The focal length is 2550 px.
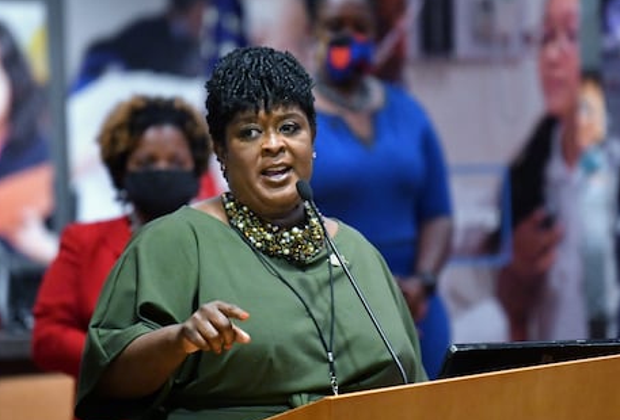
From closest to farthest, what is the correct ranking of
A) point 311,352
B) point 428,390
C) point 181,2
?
point 428,390, point 311,352, point 181,2

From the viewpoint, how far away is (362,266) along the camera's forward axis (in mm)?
4527

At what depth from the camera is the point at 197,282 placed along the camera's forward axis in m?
4.11

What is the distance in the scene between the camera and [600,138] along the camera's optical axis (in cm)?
982

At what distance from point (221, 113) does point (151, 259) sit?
31 centimetres

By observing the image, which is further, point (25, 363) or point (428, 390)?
point (25, 363)

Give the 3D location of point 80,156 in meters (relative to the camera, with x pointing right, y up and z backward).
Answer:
(-0.84, 0.20, -9.33)

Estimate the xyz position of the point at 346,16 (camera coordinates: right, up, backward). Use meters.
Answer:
(0.12, 0.63, -8.36)

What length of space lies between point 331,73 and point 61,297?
2.35 m

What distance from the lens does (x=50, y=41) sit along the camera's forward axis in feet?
31.4

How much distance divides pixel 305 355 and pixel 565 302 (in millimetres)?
5672

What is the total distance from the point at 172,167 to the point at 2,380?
2.04m

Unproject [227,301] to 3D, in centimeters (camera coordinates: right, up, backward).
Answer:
(-13, -15, -408)

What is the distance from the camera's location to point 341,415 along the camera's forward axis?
3235mm

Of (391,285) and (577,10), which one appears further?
(577,10)

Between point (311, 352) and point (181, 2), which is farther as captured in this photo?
point (181, 2)

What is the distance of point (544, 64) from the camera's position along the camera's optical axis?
9.72 metres

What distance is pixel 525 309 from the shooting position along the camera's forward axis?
9.66 meters

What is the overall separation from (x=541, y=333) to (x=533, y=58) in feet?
3.44

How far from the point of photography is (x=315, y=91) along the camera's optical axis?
26.4 feet

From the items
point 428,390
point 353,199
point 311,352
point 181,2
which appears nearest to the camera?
point 428,390

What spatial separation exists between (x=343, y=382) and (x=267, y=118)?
0.46m

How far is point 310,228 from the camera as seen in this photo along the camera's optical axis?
14.4 ft
